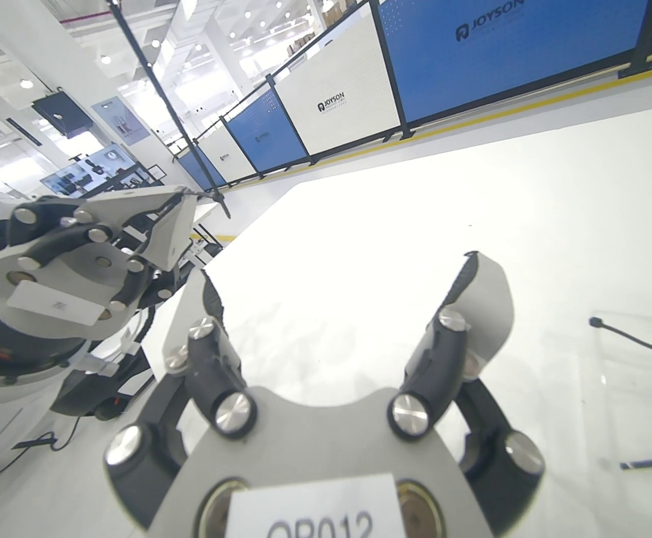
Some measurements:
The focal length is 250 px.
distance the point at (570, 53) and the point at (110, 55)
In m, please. 6.50
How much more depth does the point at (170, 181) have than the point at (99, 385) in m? 3.52
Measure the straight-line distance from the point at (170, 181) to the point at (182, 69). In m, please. 2.23
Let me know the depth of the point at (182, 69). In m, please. 4.57
